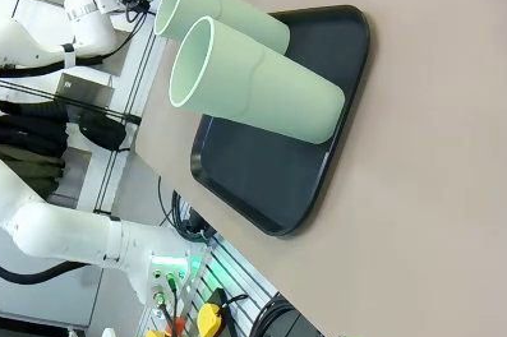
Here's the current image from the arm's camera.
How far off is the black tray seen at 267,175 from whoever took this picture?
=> About 21.5 inches
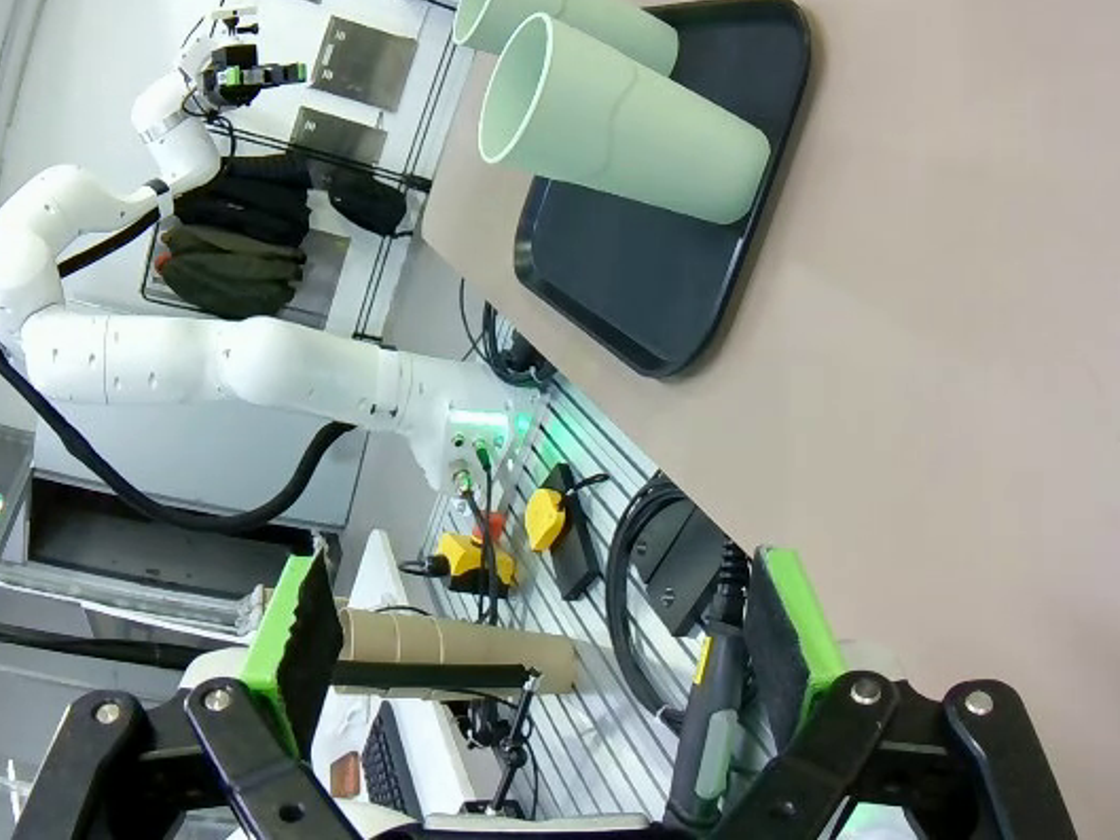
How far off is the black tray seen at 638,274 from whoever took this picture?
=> About 21.7 inches
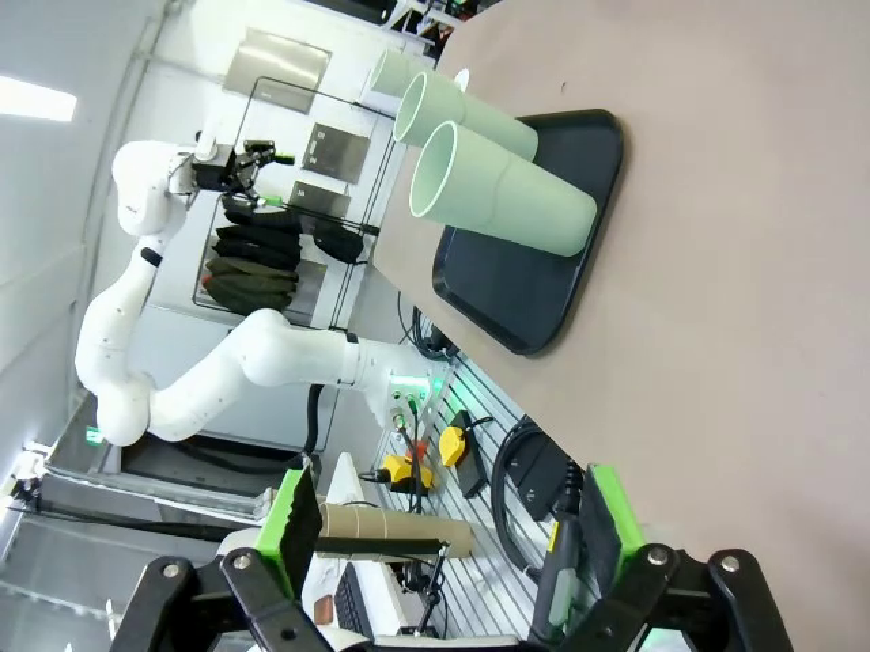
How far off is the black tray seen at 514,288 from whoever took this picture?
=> About 21.5 inches
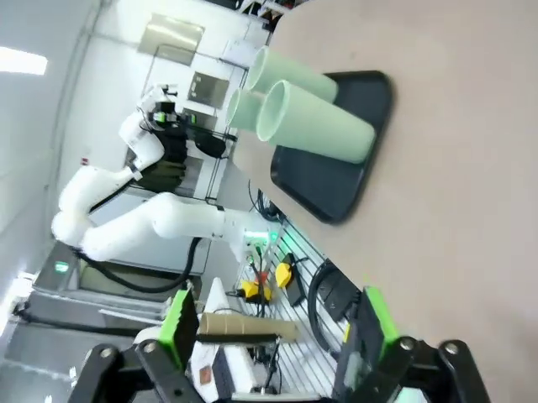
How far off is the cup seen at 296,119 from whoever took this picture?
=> About 14.3 inches
